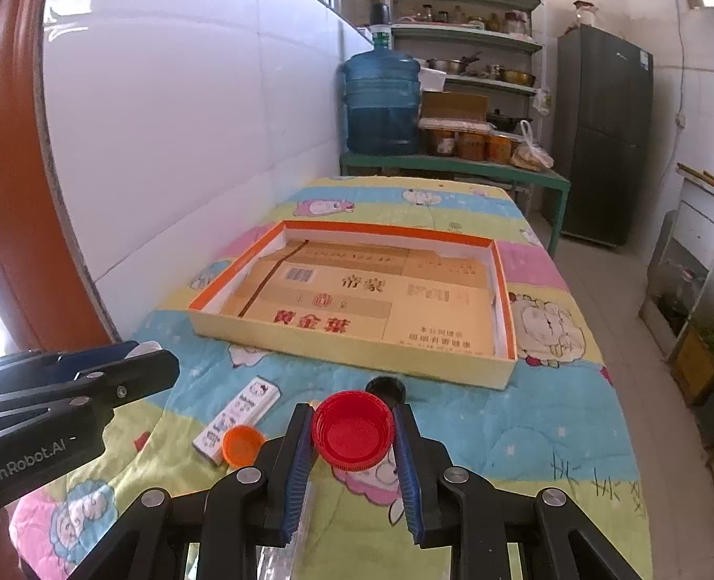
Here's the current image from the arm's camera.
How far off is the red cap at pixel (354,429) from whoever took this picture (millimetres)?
110 mm.
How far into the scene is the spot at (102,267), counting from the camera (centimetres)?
27.2 cm.
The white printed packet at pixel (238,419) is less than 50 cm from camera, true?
Yes.
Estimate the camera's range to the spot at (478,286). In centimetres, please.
35.3 cm.
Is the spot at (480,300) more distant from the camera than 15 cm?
Yes.
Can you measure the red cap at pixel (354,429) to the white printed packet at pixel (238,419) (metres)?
0.137 m.
